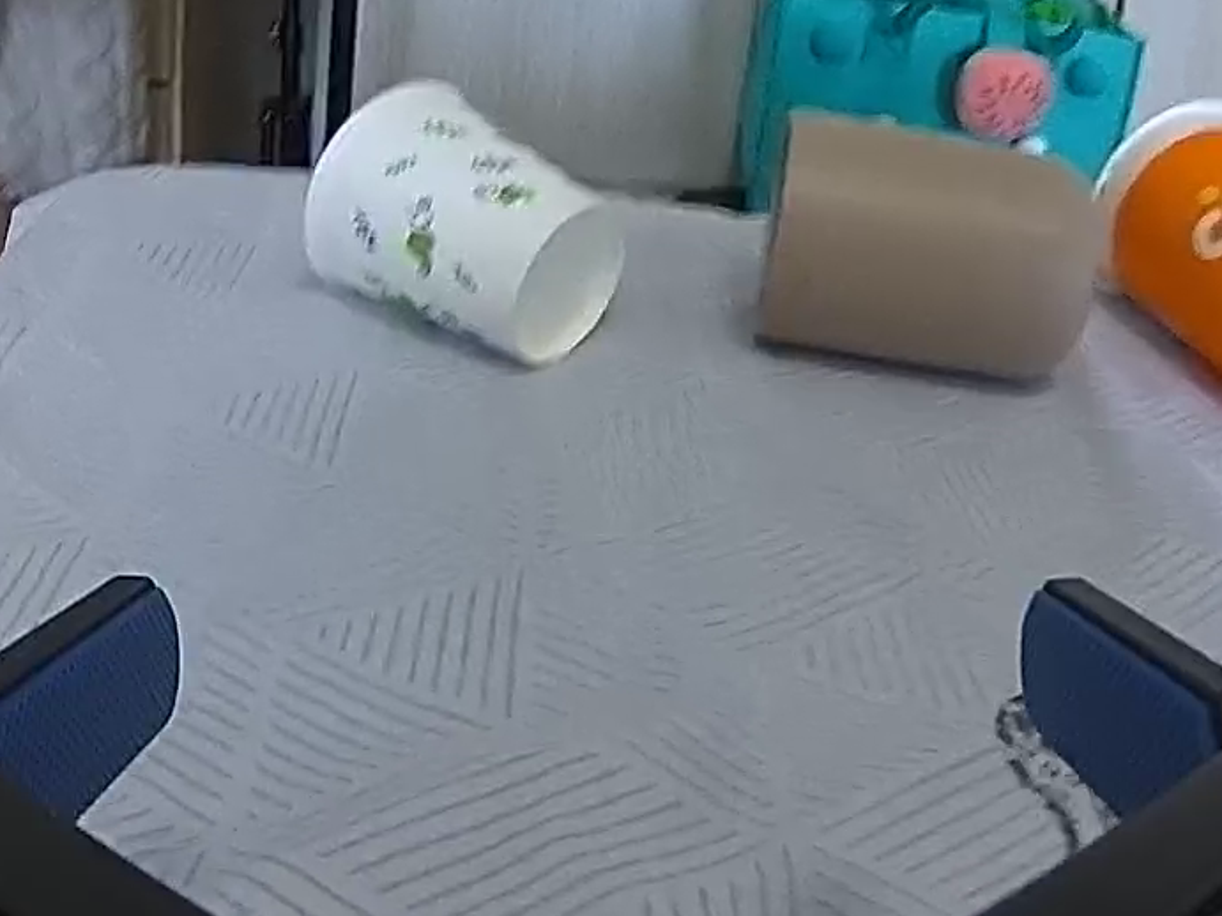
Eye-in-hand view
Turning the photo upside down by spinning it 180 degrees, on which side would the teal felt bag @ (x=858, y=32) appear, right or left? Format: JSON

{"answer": "left"}

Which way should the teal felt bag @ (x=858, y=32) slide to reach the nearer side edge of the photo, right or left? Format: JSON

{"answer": "right"}

